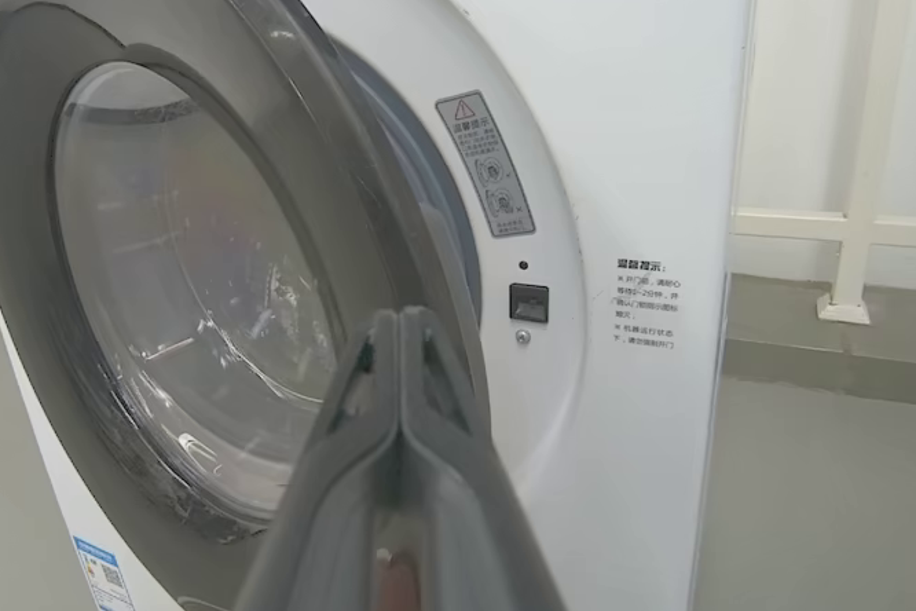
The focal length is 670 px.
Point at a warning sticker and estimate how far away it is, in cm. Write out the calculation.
Pixel: (465, 114)
Endpoints: (457, 95), (518, 234)
Span in the image = sqrt((518 - 457)^2 + (234 - 95)^2) = 152 px
Actual span ≈ 8.0 cm
Distance from the camera = focal length * actual span / span in the image = 670 * 8.0 / 152 = 35.3 cm
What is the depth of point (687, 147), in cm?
29.1
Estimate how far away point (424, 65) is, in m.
0.351
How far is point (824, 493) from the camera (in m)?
0.806
